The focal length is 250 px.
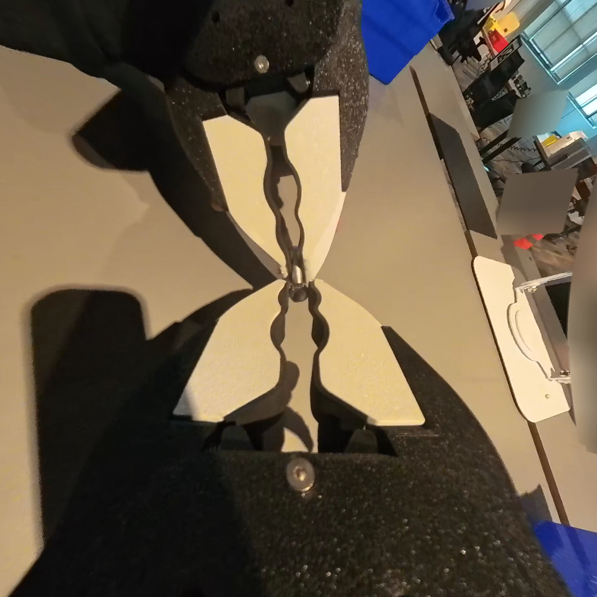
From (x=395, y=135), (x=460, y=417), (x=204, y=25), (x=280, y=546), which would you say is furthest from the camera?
(x=395, y=135)

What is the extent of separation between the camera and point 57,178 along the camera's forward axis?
14.7 centimetres

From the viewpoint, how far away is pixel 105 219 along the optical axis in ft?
0.501

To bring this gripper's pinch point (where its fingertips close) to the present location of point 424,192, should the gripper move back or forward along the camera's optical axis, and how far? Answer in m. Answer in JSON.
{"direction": "forward", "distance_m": 0.221}

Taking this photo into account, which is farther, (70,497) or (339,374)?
(70,497)

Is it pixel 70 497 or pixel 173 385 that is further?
pixel 70 497

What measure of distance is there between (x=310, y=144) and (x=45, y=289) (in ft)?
0.501

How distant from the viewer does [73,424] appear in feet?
0.389

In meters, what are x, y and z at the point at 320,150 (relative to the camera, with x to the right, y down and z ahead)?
(0.011, -0.072, 0.121)

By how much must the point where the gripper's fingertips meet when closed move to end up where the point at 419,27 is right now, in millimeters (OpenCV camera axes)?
(164, -355, 195)

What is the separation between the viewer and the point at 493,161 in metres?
4.284

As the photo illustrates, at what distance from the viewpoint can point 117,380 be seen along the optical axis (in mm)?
132

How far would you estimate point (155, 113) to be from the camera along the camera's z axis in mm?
191

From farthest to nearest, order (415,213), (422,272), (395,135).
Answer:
(395,135), (415,213), (422,272)

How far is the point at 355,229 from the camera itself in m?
0.263

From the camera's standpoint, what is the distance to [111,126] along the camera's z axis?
0.565 feet

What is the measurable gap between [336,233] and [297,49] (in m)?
0.154

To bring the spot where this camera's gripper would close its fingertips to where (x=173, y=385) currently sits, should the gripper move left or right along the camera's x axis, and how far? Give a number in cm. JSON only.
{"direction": "left", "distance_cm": 3.4}

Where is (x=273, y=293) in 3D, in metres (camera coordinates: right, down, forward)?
(-0.011, -0.002, 0.111)

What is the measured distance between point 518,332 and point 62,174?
0.506m

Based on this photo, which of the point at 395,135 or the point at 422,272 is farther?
the point at 395,135

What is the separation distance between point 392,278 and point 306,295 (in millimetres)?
159

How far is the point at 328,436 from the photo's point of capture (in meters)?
0.178

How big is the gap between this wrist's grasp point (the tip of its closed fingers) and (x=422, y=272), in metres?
0.216

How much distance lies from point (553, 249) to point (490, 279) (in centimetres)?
627.2

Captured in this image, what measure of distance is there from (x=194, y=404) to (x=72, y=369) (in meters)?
0.105

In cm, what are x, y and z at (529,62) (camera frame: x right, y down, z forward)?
(436.4, -446.4, 472.8)
